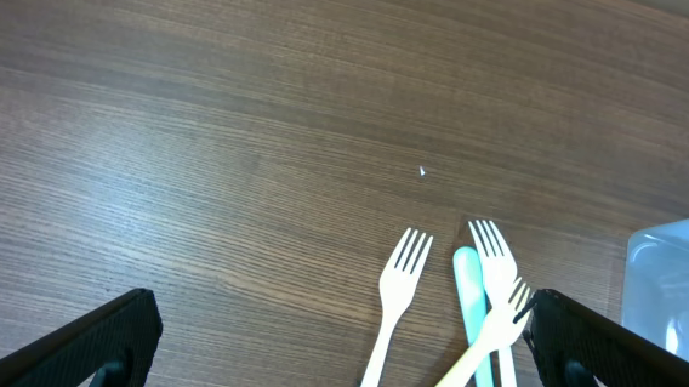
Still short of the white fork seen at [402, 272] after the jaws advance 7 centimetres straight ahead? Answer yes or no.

Yes

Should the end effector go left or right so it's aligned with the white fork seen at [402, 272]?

right

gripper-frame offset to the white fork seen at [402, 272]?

4.1 centimetres to the right; 12.3 centimetres down; 15.6 centimetres forward

